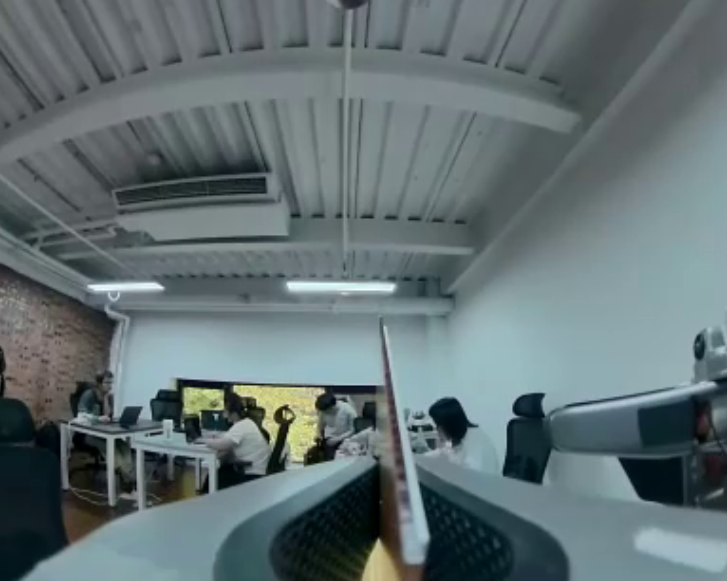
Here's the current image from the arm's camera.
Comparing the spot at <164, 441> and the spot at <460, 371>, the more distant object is the spot at <460, 371>.
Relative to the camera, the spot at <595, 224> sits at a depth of 138 centimeters.
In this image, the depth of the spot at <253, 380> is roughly 406 centimeters.
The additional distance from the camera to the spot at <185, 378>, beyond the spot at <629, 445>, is 388 centimeters.
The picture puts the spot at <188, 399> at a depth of 396 centimeters.
